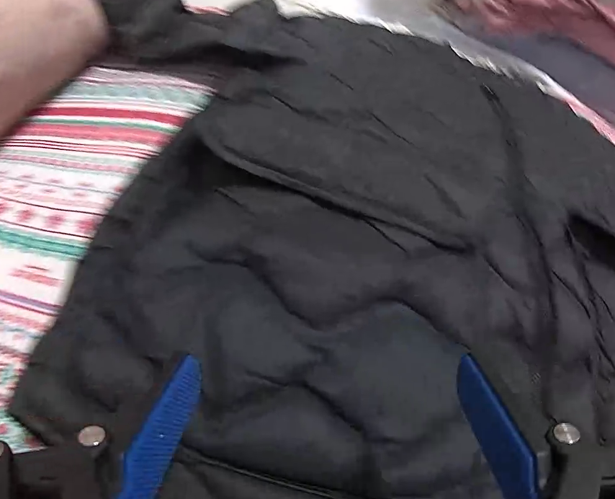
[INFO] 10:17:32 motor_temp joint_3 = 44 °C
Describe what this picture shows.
A black quilted jacket lies spread out on a striped, patterned cloth in red, green and white, with two blue-padded gripper fingers in front of it and part of a person's bare skin at the upper left.

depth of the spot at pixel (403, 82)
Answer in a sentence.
I'd say 32.4cm.

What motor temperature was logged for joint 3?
44 °C

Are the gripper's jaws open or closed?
The gripper is open, with its two fingers well apart.

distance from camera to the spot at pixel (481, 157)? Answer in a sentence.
Its depth is about 29.8cm.

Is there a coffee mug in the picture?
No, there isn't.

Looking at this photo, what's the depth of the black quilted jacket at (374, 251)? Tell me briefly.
19.6cm or so.

